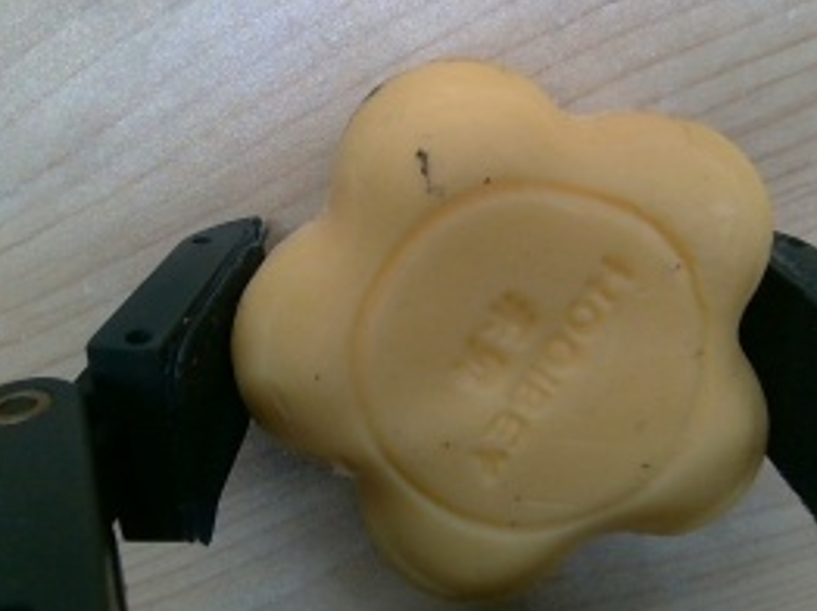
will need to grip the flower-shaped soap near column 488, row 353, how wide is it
5.3 centimetres
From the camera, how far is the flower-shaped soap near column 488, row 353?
6.4 centimetres
